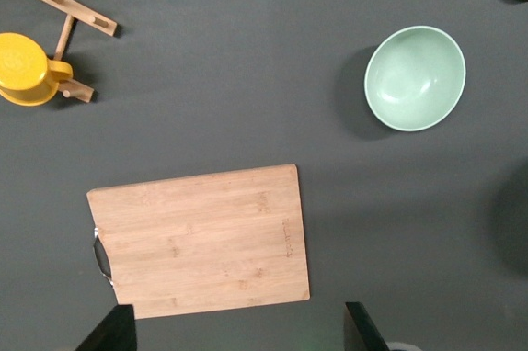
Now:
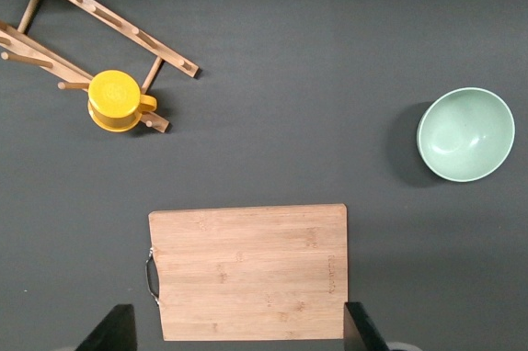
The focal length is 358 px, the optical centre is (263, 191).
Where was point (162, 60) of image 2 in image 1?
[73, 17]
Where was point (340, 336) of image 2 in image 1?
[303, 298]
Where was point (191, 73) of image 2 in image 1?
[110, 32]
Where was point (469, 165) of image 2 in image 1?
[421, 113]
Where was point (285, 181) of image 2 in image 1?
[230, 145]
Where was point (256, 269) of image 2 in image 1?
[209, 240]
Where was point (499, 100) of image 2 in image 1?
[449, 38]
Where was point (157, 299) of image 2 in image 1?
[110, 279]
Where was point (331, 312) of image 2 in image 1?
[291, 276]
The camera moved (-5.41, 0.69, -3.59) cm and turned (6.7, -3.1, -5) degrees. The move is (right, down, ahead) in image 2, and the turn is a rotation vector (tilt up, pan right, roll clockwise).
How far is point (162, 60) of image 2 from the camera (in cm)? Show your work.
Match in image 1: (73, 17)
Lens distortion: small
With the camera's turn undone = (73, 17) rotated by (-6.7, 3.1, 5) degrees = (118, 56)
Parallax in x = 118 − 162 = -44 px
Pixels from centre = 118 − 263 = -145 px
Depth = (focal length × move right − pixels from centre × move ahead) ÷ parallax = (358 × (-5.41) − (-145) × (-3.59)) ÷ (-44) = (-1936.78 − 520.55) ÷ (-44) = -2457.33 ÷ (-44) = 55.8 cm
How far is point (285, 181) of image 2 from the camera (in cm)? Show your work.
Match in image 1: (230, 145)
Lens distortion: small
With the camera's turn undone = (230, 145) rotated by (-6.7, 3.1, 5) degrees = (252, 185)
Parallax in x = 252 − 285 = -33 px
Pixels from centre = 252 − 263 = -11 px
Depth = (focal length × move right − pixels from centre × move ahead) ÷ parallax = (358 × (-5.41) − (-11) × (-3.59)) ÷ (-33) = (-1936.78 − 39.49) ÷ (-33) = -1976.27 ÷ (-33) = 59.9 cm
